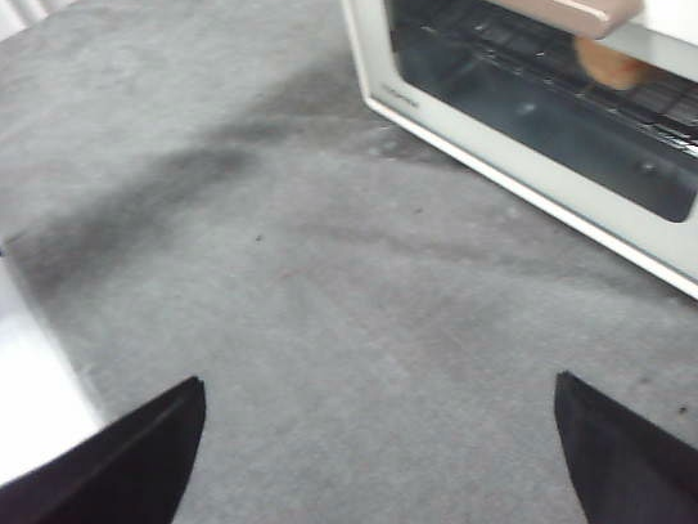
Prompt: Depth check: which is nearer the camera, the spot at (x=486, y=113) or the spot at (x=603, y=192)?
[A] the spot at (x=486, y=113)
[B] the spot at (x=603, y=192)
Response: [B]

Prompt: Let me know the depth of the spot at (x=331, y=7).
[A] 24.5 in
[B] 46.9 in
Response: [A]

Prompt: Depth comparison between the spot at (x=361, y=346) and the spot at (x=108, y=263): which is farther?
[A] the spot at (x=108, y=263)
[B] the spot at (x=361, y=346)
Response: [A]

Prompt: Compute the depth of the spot at (x=17, y=148) in camera coordinates.
[A] 22.8 in
[B] 38.4 in
[C] 64.6 in
[D] 108.7 in
Response: [A]

Prompt: Along the viewing direction, how far away is the spot at (x=387, y=310)?
[A] 64.8 in
[B] 31.6 in
[C] 15.4 in
Response: [C]

